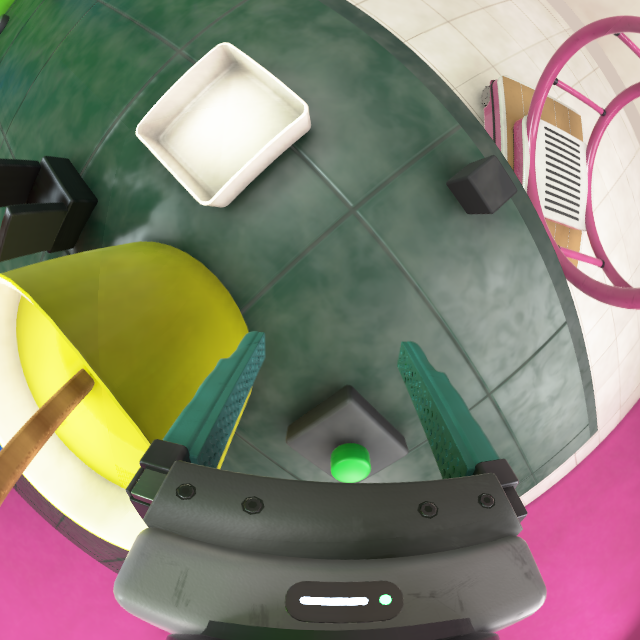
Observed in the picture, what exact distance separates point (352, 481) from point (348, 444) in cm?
4.5

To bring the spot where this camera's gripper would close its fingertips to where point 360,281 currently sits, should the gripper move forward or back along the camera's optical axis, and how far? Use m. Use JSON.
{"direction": "forward", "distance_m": 0.103}

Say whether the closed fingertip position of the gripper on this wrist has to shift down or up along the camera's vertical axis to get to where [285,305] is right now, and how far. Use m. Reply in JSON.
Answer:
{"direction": "up", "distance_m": 0.032}

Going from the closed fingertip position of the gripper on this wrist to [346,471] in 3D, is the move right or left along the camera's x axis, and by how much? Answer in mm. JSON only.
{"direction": "right", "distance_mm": 21}

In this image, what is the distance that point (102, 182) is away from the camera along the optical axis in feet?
0.769

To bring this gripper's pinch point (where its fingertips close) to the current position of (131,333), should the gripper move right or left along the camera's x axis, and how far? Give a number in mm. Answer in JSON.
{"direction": "left", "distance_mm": 111}

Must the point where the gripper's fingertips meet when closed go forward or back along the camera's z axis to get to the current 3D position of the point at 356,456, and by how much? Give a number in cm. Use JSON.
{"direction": "forward", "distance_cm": 10.3}

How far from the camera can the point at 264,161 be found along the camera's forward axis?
214 mm

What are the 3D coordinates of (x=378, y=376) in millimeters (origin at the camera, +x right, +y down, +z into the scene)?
(65, 62, 304)

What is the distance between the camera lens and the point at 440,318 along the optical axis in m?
0.281

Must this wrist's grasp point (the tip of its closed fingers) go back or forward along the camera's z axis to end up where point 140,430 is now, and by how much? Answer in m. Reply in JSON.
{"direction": "back", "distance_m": 0.065}

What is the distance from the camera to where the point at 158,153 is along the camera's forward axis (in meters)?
0.193

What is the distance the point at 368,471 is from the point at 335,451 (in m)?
0.043

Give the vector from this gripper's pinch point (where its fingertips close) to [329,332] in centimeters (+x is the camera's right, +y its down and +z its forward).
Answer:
(0.2, -0.5, 12.1)

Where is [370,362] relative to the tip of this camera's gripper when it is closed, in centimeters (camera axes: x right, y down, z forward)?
(4.7, 2.8, 13.1)

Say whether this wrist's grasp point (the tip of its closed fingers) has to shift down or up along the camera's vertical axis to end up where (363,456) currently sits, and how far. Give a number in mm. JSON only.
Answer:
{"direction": "down", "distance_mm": 127}

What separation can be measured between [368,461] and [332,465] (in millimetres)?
39

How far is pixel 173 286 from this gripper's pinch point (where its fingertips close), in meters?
0.130

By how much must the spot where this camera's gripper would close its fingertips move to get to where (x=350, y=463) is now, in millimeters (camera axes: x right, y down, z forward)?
(24, 131, 100)

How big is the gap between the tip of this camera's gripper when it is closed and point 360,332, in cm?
12.5
